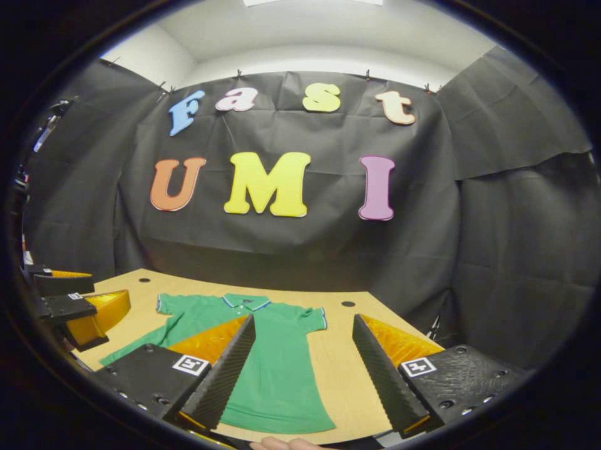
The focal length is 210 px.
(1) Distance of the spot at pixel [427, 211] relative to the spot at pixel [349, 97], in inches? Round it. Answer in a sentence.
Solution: The spot at pixel [349, 97] and the spot at pixel [427, 211] sit about 32 in from each other.
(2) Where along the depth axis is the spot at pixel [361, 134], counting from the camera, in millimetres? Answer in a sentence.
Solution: Seen from the camera, the spot at pixel [361, 134] lies at a depth of 857 mm.
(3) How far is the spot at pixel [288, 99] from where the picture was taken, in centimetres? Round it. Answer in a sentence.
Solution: The camera is separated from the spot at pixel [288, 99] by 88 cm.
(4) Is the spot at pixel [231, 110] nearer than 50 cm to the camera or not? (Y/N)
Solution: N.
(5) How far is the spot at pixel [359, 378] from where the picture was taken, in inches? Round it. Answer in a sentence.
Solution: Seen from the camera, the spot at pixel [359, 378] lies at a depth of 11 in.
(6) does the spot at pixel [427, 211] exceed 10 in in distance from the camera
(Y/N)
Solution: Y.
